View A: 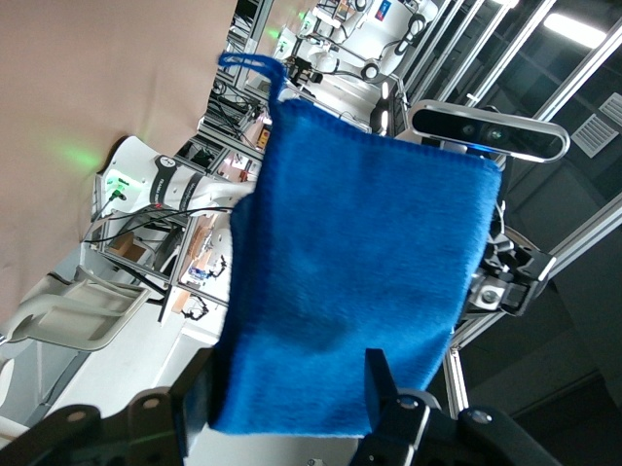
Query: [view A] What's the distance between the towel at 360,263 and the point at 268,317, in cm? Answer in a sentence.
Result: The 3D distance between the towel at 360,263 and the point at 268,317 comes to 4.9 cm.
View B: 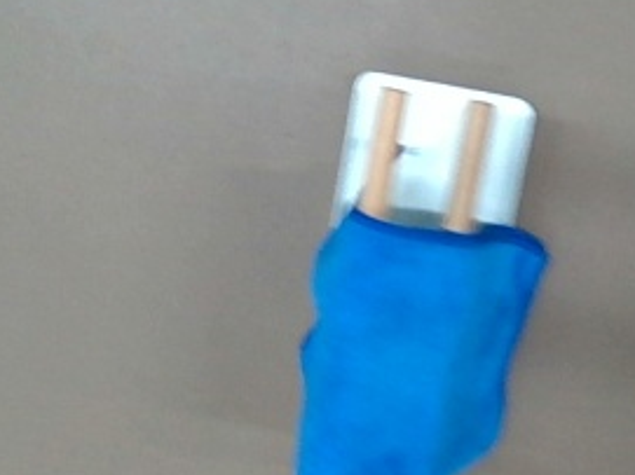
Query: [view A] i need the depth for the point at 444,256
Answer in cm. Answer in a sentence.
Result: Along the camera's viewing axis, the point at 444,256 is 17.9 cm out.
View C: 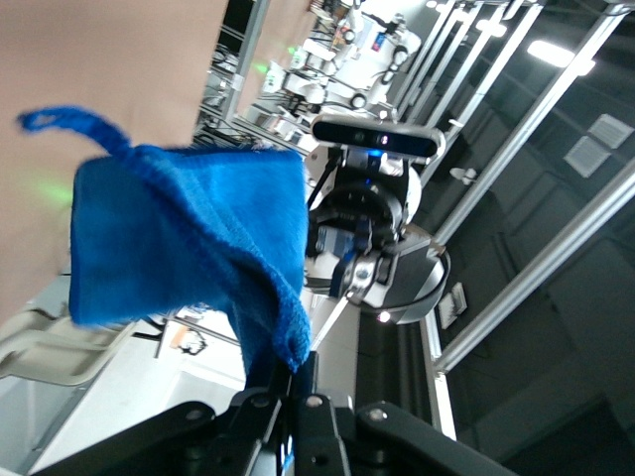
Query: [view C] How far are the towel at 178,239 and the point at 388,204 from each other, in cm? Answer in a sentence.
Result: In the real scene, the towel at 178,239 and the point at 388,204 are separated by 16.6 cm, point to point.
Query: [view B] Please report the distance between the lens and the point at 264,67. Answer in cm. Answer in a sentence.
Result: The distance between the lens and the point at 264,67 is 56.9 cm.
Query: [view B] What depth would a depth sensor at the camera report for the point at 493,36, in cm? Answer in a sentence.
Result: Seen from the camera, the point at 493,36 lies at a depth of 53.9 cm.
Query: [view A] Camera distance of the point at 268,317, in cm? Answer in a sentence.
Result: The camera is separated from the point at 268,317 by 16.2 cm.
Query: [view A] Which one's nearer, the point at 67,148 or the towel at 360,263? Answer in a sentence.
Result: From the camera's viewpoint, the closer of the point at 67,148 and the towel at 360,263 is the towel at 360,263.
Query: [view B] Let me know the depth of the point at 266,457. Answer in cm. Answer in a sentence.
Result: The point at 266,457 appears at a camera distance of 61.2 cm.
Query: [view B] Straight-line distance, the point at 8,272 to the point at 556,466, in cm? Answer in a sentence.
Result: The segment joining the point at 8,272 and the point at 556,466 has a length of 38.4 cm.
